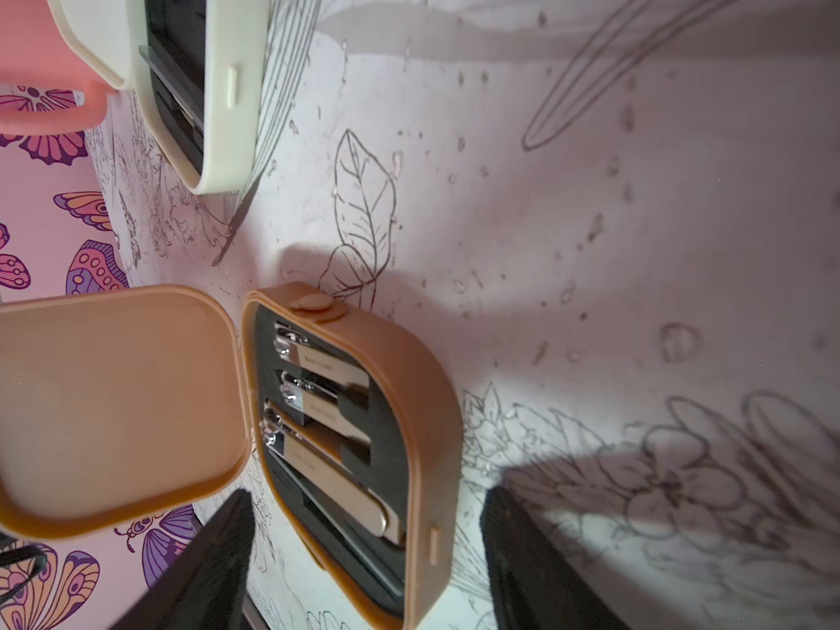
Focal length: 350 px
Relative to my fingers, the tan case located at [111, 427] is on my left.
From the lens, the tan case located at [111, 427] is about 163 millimeters away.
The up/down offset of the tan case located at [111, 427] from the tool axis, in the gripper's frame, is 31 millimeters down.
